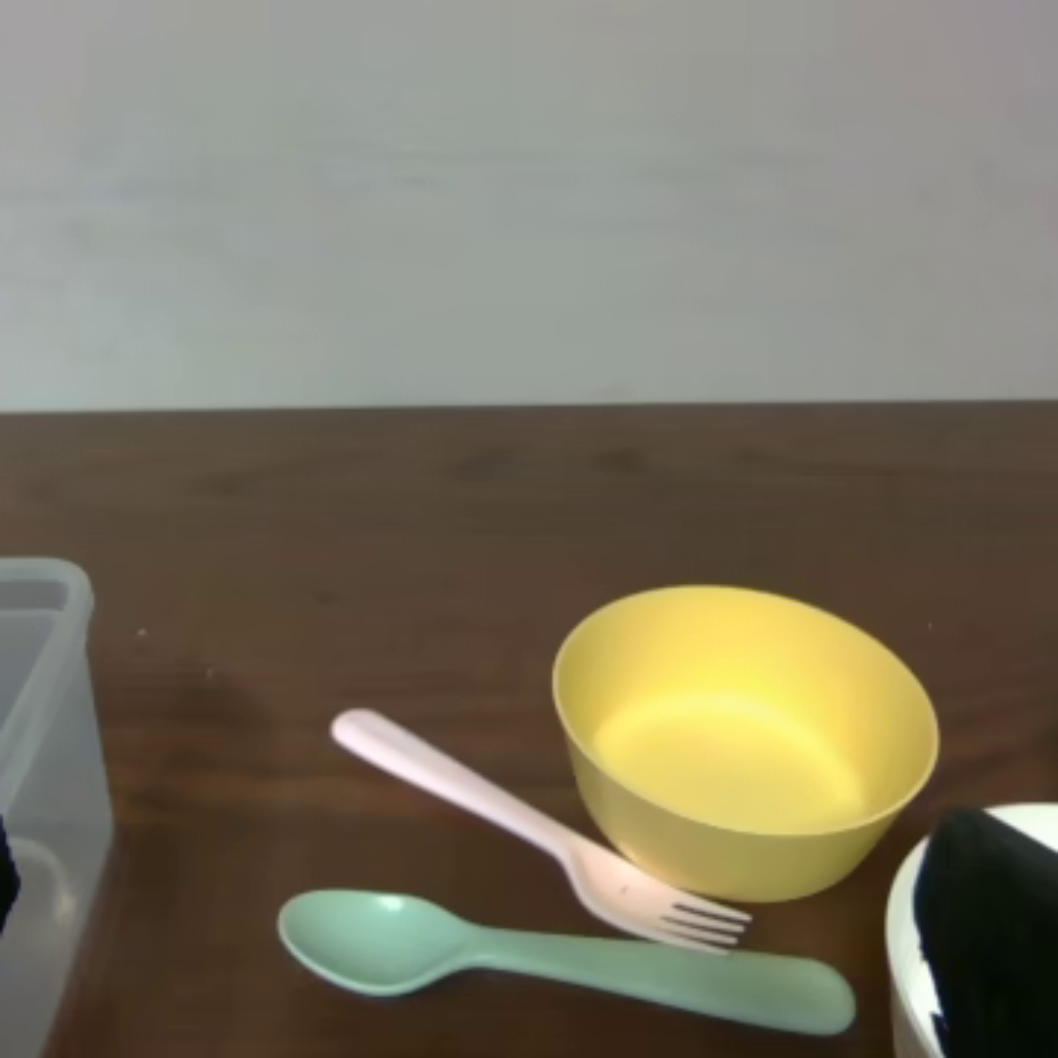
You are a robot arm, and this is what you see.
Input: Seen from the camera, which direction should I sweep my arm to get from the fork at pixel <656, 912> over to the white utensil handle at pixel <377, 739>: left or right?
Output: left
Input: The arm sets a ruler down so it separates the white utensil handle at pixel <377, 739> from the fork at pixel <656, 912>. Which side of the ruler is the fork at pixel <656, 912> on in the image, right or left?
Output: right
